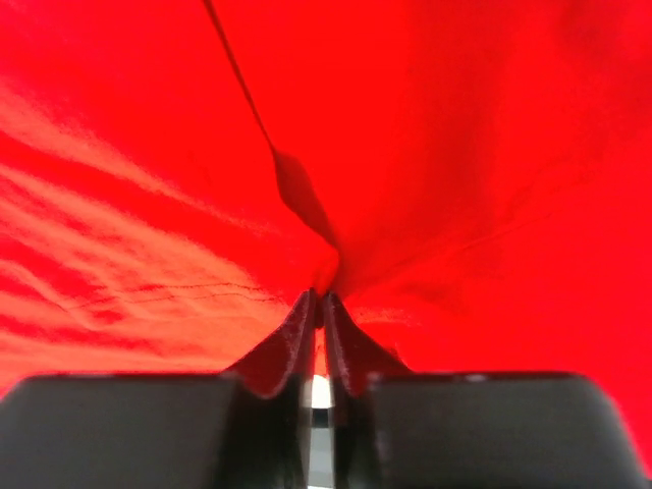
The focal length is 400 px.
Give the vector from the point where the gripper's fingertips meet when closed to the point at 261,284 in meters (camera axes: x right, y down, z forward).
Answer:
(-0.023, -0.005, 0.011)

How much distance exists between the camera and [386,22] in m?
0.09

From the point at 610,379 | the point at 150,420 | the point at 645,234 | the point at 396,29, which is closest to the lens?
the point at 150,420

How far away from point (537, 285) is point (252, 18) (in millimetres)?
118

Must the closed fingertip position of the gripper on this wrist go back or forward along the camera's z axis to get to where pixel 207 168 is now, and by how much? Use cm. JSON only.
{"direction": "back", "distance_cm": 2.3}

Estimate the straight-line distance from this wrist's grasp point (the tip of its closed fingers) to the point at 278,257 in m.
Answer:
0.02

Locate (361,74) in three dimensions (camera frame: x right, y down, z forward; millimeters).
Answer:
(9, -42, 97)

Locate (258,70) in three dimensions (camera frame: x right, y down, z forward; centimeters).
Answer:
(-1.7, -4.5, 10.1)

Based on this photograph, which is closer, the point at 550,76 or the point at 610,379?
the point at 550,76

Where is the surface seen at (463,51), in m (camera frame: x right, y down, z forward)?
(0.031, -0.044, 0.089)

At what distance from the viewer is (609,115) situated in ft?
0.30

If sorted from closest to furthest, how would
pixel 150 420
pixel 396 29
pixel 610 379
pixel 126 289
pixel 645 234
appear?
pixel 150 420 → pixel 396 29 → pixel 645 234 → pixel 610 379 → pixel 126 289

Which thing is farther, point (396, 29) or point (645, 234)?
point (645, 234)

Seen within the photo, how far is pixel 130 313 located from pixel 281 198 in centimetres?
11.6

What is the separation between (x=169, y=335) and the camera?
20.7 centimetres

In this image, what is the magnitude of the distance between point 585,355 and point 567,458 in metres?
0.15

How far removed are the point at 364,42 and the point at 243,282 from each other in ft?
0.34

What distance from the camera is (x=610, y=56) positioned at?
8.3 cm

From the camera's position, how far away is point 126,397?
3.3cm

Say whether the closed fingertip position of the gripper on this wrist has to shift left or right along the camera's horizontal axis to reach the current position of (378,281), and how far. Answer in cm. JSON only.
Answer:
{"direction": "right", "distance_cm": 2.2}

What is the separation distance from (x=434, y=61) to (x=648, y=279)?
96mm

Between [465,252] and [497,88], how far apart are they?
0.179 ft

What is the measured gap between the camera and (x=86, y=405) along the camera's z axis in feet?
0.11

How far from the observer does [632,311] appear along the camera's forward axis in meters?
0.13

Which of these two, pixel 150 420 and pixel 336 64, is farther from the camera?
pixel 336 64

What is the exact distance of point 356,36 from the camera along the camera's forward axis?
9.1 cm

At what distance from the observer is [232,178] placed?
0.416 ft
